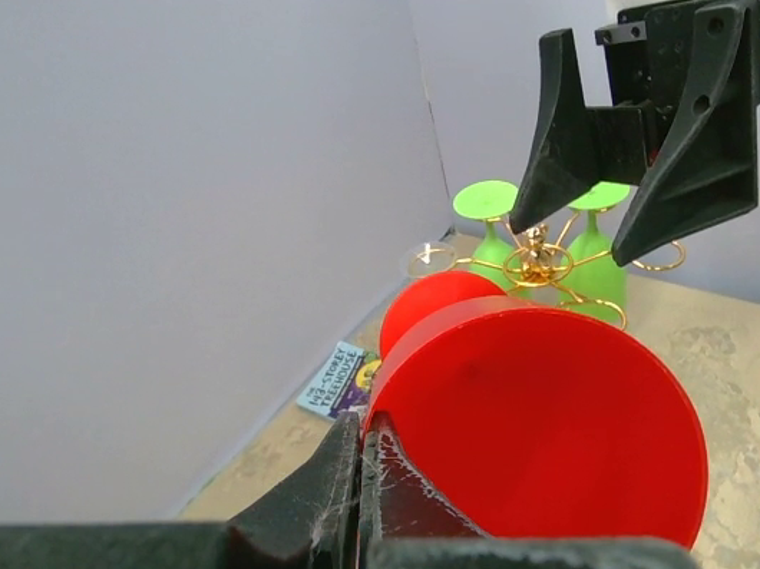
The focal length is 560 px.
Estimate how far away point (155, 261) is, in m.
0.687
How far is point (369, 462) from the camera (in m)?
0.106
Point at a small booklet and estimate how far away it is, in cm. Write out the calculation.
Location: (339, 389)
Endpoints: (327, 418), (351, 344)
Apparent span = sqrt((351 - 327)^2 + (418 - 344)^2) = 78 px
True span ≈ 12.8 cm
Depth = focal length * true span / apparent span = 560 * 12.8 / 78 = 91.9 cm
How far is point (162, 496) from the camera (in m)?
0.784
